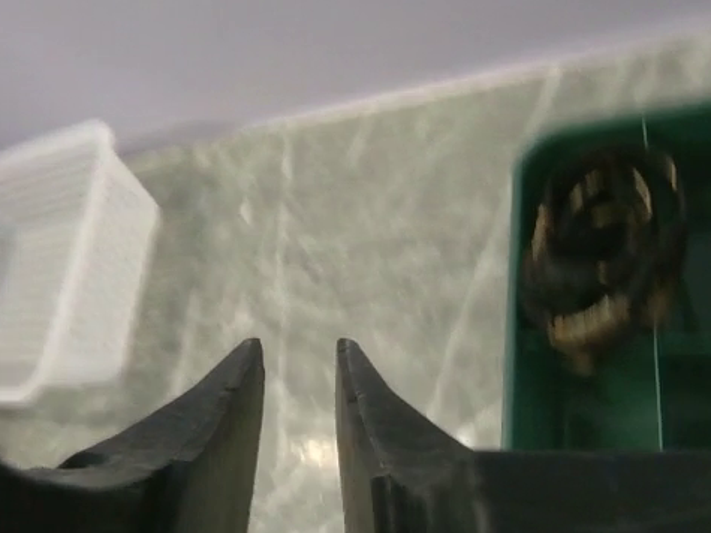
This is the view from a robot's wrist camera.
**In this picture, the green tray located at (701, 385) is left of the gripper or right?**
Right

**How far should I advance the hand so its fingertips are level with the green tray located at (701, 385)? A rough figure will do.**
75 mm

